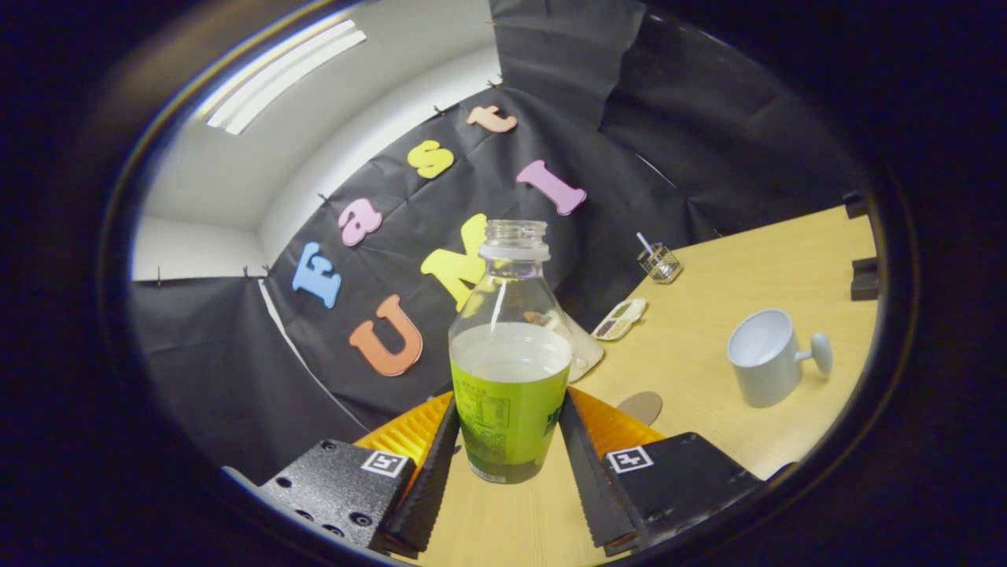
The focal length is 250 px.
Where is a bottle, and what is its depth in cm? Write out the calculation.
Location: (508, 335)
Edges: (449, 351), (572, 351)
Apparent size = 572 - 449 = 123 px
True size ≈ 5.7 cm
Distance from the camera = focal length * true size / apparent size = 250 * 5.7 / 123 = 11.6 cm
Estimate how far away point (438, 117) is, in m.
0.998
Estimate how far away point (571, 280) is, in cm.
86.5
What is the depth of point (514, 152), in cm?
94.9
